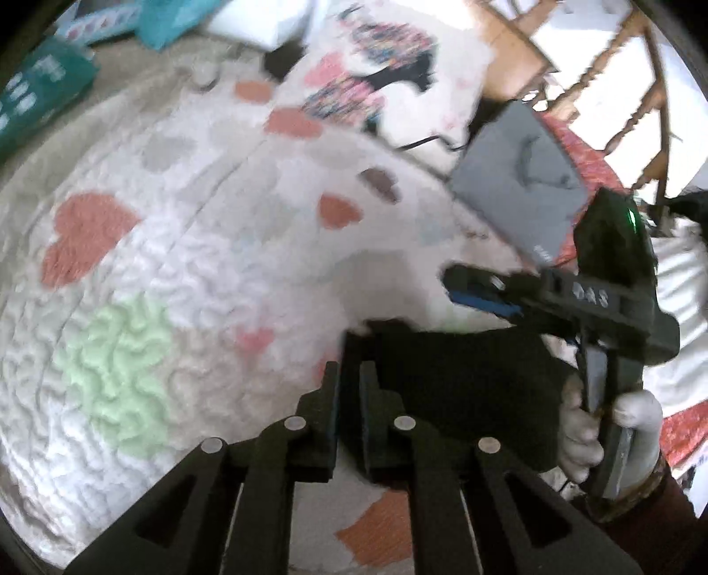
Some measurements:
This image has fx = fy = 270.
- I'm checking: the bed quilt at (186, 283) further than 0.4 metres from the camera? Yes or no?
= no
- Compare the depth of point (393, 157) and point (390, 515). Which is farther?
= point (393, 157)
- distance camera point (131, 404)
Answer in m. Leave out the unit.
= 0.107
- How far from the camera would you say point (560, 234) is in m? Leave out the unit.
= 0.530
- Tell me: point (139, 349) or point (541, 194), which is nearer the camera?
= point (139, 349)
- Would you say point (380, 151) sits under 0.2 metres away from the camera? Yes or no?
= no
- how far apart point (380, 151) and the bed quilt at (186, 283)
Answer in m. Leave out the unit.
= 0.387
